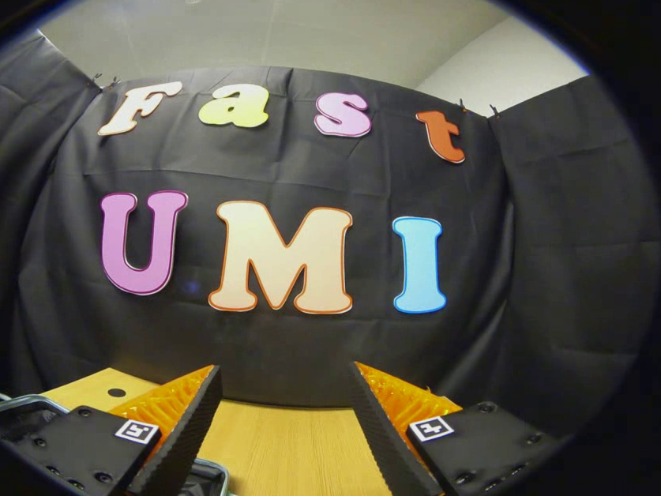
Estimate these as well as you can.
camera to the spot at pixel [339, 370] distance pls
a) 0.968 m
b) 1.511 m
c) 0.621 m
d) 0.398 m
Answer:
c
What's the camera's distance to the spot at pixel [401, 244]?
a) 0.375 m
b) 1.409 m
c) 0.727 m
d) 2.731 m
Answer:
c
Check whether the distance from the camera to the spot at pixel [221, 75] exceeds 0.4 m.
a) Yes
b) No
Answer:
a
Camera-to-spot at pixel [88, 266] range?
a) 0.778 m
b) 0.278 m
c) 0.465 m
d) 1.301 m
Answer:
c
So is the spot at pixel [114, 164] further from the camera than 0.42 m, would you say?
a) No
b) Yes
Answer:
b
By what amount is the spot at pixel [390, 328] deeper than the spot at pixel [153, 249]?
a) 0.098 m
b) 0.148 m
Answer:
b
